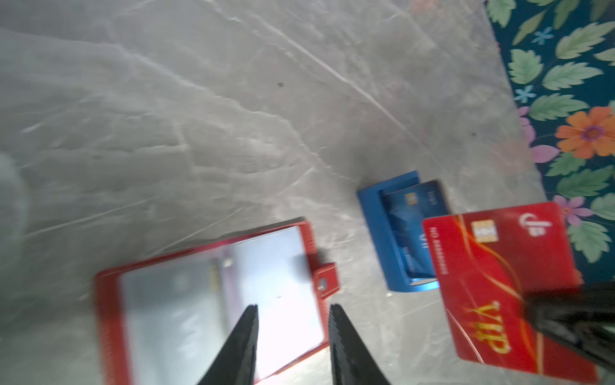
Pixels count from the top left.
If the camera fired its flash, would the dark blue credit card at (417, 202) catch more of that light than the red VIP card at (500, 253)?
A) no
B) yes
A) no
If air were blown at the dark blue credit card at (417, 202) from the outside inward toward the photo's middle, which way would the dark blue credit card at (417, 202) be pushed, right or left?
A) right
B) left
B) left
Which side of the photo is the red VIP card at (500, 253) not on, right or left?
A) left
B) right
A) left
In a camera coordinate system whose z axis points into the scene, would the dark blue credit card at (417, 202) sit at a higher z than the red VIP card at (500, 253)?
A) no
B) yes
B) yes
